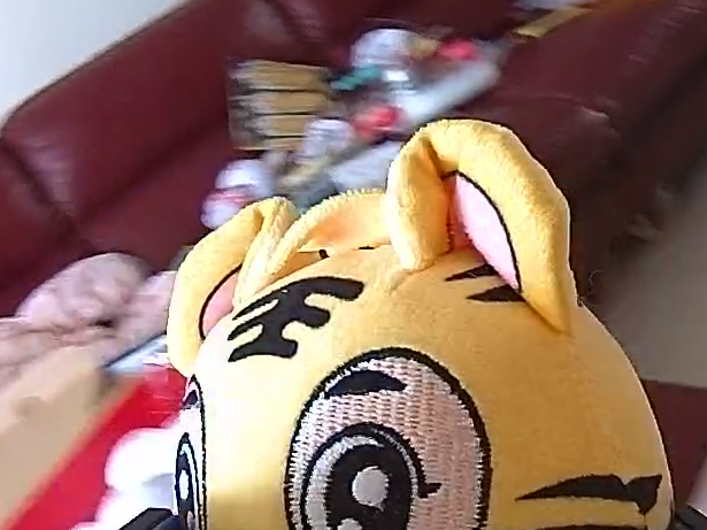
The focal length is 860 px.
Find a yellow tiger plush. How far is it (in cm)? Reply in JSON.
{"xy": [429, 502], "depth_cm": 10.5}
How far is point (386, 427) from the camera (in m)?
0.107
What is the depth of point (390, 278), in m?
0.118
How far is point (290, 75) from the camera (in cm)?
180.4
